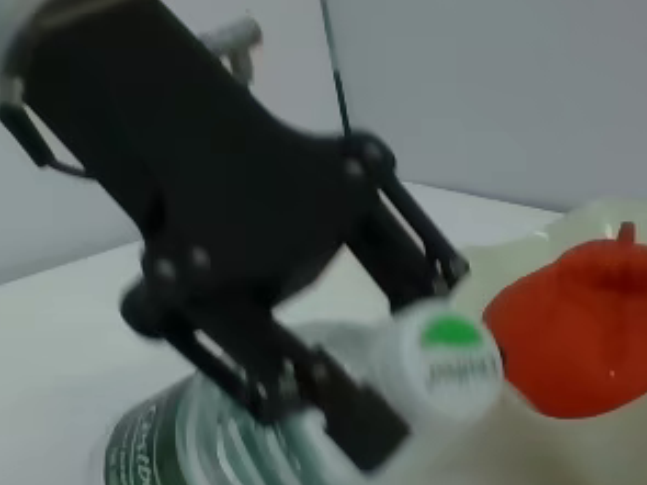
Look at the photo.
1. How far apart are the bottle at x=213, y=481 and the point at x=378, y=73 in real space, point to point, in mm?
583 millimetres.
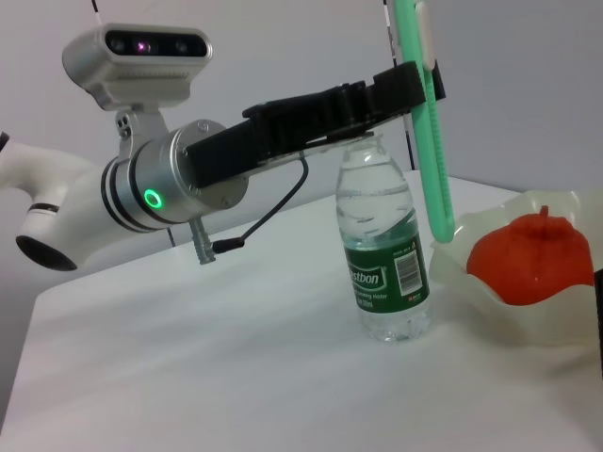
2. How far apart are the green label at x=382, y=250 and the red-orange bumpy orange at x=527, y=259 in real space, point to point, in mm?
110 millimetres.
